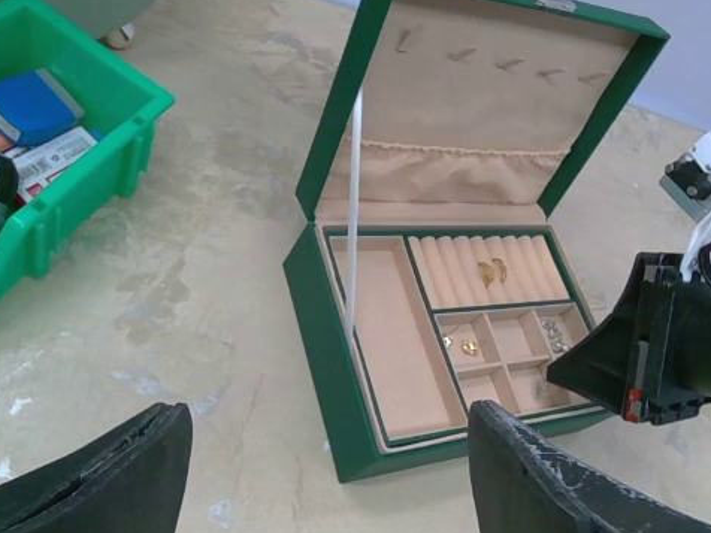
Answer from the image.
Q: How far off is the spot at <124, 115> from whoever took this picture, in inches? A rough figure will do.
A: roughly 17 inches
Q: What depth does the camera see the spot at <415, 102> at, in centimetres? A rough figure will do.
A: roughly 43 centimetres
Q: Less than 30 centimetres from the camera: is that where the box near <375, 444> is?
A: no
